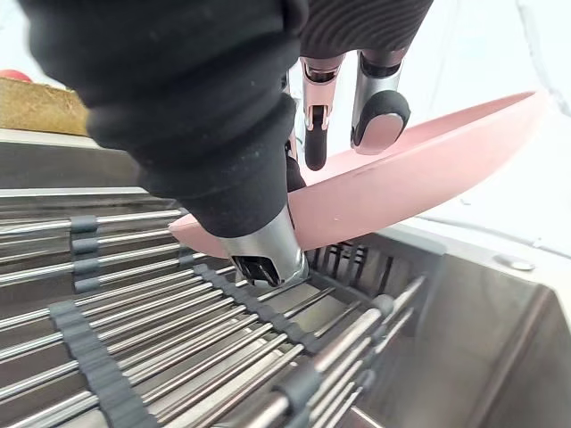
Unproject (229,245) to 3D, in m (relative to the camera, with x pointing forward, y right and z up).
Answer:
(0.081, -0.015, -0.006)

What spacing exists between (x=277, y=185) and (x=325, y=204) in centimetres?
2.5

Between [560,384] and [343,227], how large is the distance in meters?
0.15

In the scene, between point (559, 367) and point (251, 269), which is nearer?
point (251, 269)

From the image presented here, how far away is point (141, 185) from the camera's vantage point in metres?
0.06

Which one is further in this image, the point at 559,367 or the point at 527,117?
the point at 559,367

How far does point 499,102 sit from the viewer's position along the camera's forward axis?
5.76 inches

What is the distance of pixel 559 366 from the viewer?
0.14 meters

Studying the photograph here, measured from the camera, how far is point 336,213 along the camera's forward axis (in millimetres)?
86

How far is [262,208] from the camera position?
6.8 cm

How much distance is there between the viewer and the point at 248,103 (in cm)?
4.6

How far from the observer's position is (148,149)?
49 millimetres

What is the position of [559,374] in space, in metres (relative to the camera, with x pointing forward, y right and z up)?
(0.136, 0.146, -0.078)

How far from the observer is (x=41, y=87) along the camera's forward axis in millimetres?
404

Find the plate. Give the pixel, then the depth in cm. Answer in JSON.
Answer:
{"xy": [427, 164], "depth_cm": 7.7}
